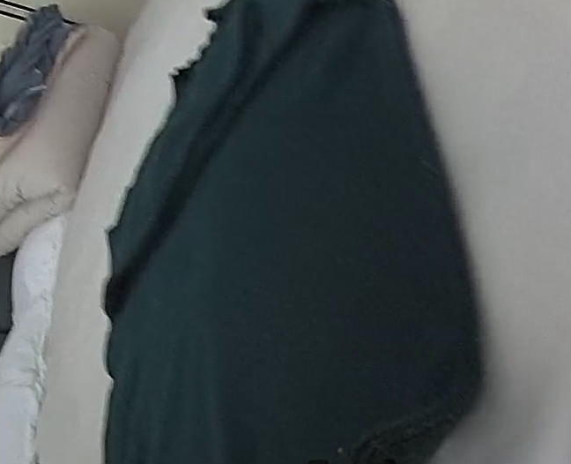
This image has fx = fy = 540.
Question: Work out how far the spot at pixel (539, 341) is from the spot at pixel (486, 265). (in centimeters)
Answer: Approx. 3.2 cm

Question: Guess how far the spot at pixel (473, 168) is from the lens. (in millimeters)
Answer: Approx. 170 mm

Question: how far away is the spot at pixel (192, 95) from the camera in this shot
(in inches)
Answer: Approx. 18.5 in

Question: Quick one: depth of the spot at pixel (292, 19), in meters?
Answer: Approx. 0.332 m

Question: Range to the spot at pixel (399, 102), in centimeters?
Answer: Approx. 21.3 cm

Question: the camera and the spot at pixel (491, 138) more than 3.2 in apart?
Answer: Yes

